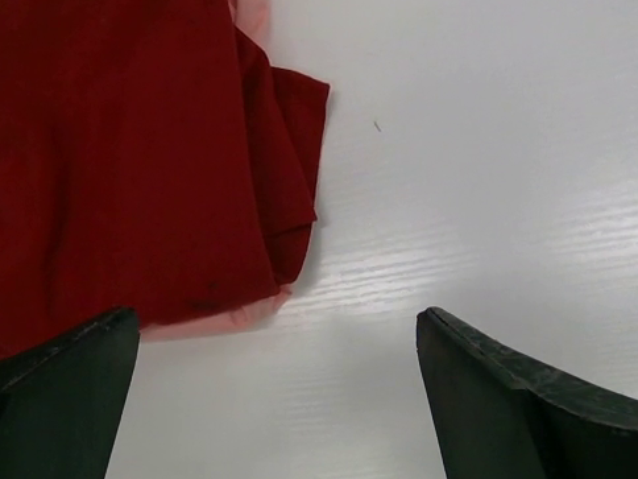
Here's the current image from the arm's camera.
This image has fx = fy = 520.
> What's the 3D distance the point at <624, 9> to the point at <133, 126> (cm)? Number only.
25.8
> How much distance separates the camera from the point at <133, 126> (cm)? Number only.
26.1
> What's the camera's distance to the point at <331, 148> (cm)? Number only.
30.0
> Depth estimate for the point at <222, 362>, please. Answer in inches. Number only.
11.8
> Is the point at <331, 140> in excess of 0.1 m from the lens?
yep
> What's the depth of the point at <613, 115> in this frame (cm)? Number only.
26.9
